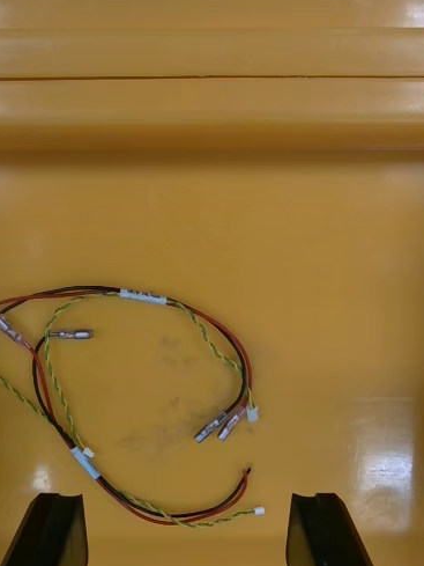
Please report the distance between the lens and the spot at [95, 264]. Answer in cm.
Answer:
22.9 centimetres
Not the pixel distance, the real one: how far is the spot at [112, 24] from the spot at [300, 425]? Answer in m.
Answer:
0.224 metres
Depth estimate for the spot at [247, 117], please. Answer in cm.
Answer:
15.7 centimetres
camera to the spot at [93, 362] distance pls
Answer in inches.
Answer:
9.5 inches
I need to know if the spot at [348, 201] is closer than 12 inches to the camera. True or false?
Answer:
True
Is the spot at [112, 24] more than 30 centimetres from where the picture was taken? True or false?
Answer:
False
